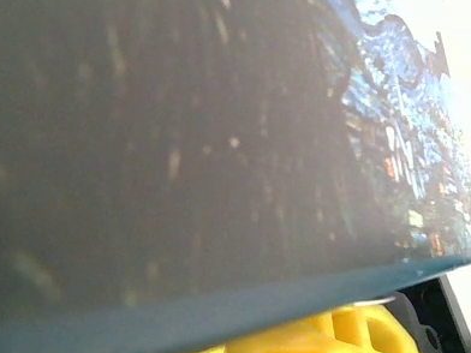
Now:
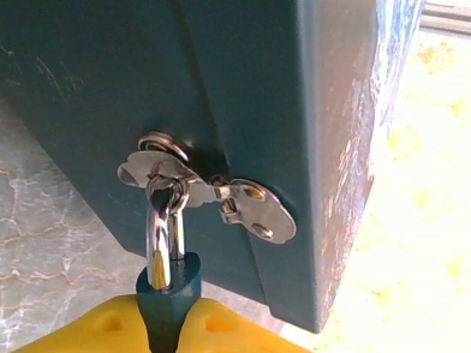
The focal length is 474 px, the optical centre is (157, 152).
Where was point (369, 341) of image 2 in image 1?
out of view
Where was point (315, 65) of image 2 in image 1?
moved
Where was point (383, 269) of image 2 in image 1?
out of view
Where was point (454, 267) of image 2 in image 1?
out of view
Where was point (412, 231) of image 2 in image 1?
out of view
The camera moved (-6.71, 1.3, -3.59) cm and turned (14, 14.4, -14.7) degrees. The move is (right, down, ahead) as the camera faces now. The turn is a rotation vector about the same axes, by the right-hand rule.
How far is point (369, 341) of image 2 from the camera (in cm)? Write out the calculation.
Same point in image 1: out of view, so can't triangulate
Depth ≈ 59.2 cm
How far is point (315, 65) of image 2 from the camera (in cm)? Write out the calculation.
Same point in image 1: it moved, so can't triangulate
Depth ≈ 5.7 cm
